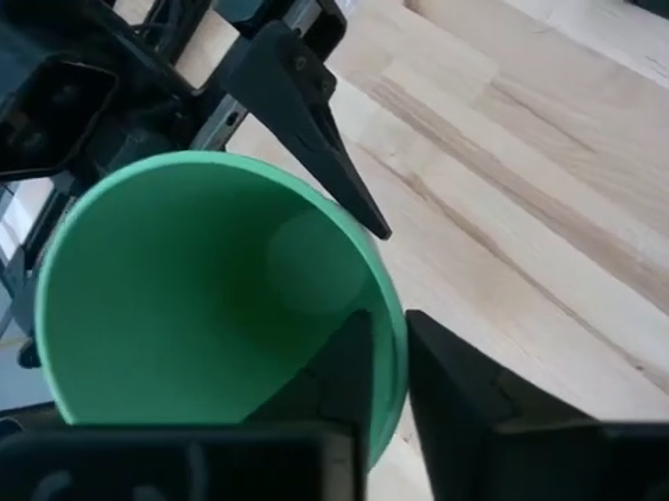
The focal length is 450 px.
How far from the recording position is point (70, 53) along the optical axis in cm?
14.1

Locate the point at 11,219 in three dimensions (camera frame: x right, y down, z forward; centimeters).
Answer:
(-54.0, -5.2, 76.5)

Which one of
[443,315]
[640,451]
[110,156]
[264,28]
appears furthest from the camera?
[443,315]

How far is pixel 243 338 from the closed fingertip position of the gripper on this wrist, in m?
0.07

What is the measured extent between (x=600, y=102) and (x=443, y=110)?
13.4 cm

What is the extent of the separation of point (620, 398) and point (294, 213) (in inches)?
12.97

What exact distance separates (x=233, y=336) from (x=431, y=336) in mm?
91

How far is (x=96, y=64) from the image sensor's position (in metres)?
0.15

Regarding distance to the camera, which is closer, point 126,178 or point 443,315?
point 126,178

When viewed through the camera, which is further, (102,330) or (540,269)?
(540,269)

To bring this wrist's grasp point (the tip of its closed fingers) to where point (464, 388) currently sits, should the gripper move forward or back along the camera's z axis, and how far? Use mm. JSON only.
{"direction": "back", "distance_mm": 42}

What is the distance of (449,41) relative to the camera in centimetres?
43.8

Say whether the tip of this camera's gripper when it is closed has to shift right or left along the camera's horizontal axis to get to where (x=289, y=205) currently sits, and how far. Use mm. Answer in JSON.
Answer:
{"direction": "left", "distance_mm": 29}

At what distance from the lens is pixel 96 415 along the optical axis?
11.2 cm

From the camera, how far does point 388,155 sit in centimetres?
45.9

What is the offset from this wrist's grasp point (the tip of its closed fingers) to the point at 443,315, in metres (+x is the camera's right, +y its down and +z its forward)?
(0.089, 0.041, 0.310)

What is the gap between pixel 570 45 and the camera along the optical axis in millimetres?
385

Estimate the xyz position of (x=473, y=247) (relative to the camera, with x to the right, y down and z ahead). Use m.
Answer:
(0.128, -0.003, 0.412)

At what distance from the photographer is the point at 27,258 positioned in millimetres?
712

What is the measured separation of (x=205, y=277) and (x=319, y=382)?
0.09 meters

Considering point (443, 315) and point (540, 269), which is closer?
point (540, 269)

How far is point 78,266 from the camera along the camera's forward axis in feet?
0.36

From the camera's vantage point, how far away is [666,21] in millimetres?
353

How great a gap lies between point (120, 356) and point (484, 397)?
100mm

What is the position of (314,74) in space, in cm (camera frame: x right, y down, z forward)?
(-0.8, -7.0, 17.9)

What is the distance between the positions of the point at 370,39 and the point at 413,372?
46.2 centimetres

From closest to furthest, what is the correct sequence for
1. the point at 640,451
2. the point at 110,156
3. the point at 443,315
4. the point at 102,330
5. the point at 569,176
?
1. the point at 640,451
2. the point at 102,330
3. the point at 110,156
4. the point at 569,176
5. the point at 443,315
